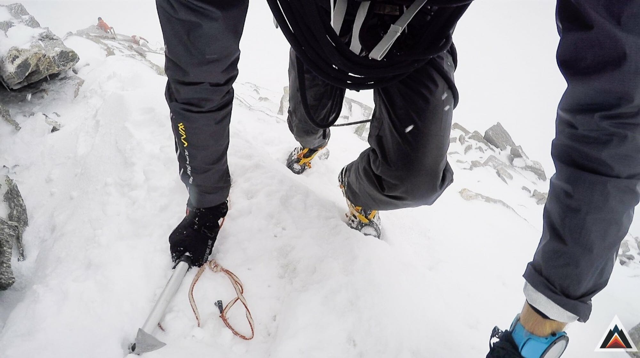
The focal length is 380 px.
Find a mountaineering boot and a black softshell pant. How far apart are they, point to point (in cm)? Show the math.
Mountaineering boot: at (360, 214), depth ≈ 148.1 cm
Black softshell pant: at (389, 135), depth ≈ 122.2 cm
Gap in the image plane ≈ 28.7 cm
Depth gap = 148.1 − 122.2 = 25.9 cm
Total distance = √(gap in the image plane² + depth gap²) = √(28.7² + 25.9²) = 38.7 cm
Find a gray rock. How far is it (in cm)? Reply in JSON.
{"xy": [16, 211], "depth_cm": 127.4}
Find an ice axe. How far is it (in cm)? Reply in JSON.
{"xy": [159, 310], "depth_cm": 104.5}
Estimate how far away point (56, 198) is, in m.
1.392
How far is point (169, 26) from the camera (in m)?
0.924
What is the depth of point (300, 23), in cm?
97.3
